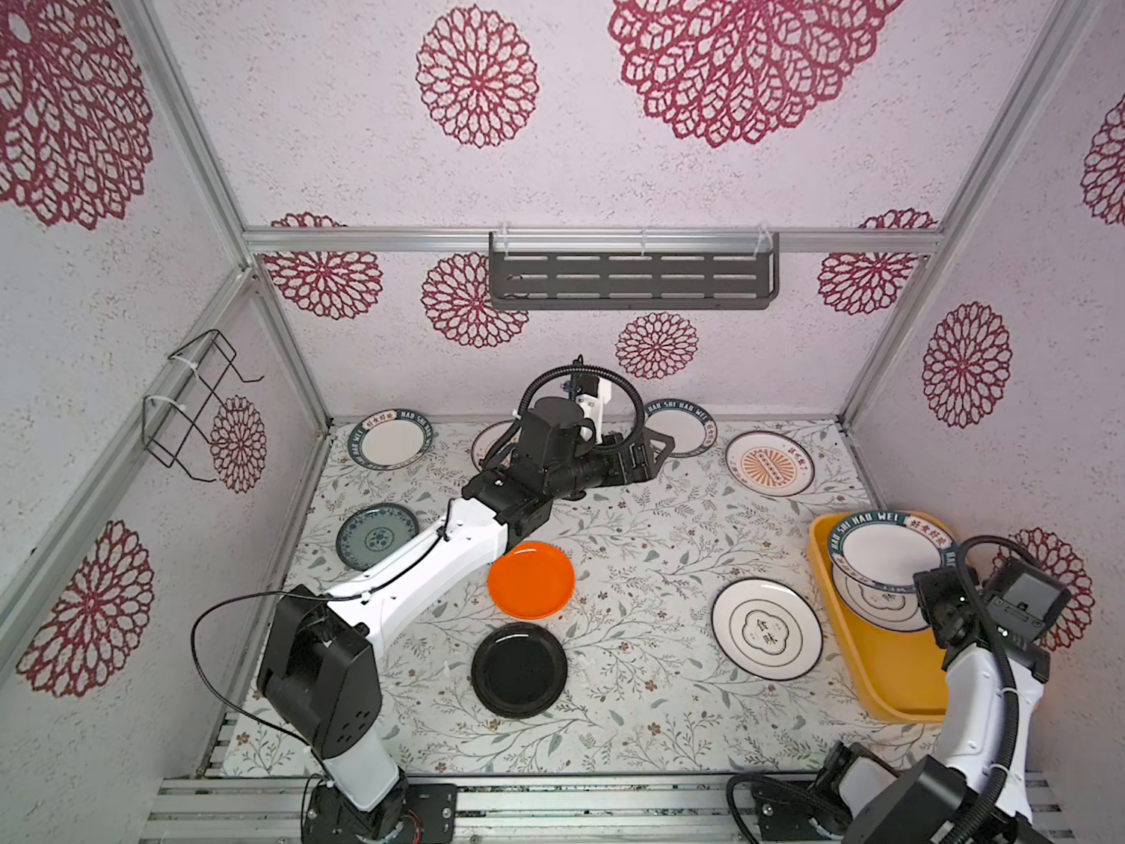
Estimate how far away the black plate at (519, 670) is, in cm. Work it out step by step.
Physical size ~ 14.9 cm
Edges: (471, 670), (567, 670)
Apparent size = 567 - 471 = 96 px
Focal length ~ 560 px
Depth = focal length * physical size / apparent size = 560 * 14.9 / 96 = 86.9 cm
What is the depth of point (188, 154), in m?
0.825
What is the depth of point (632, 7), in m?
0.728
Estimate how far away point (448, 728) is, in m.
0.833
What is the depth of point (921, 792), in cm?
41.8
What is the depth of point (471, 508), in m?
0.570
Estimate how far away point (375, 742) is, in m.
0.583
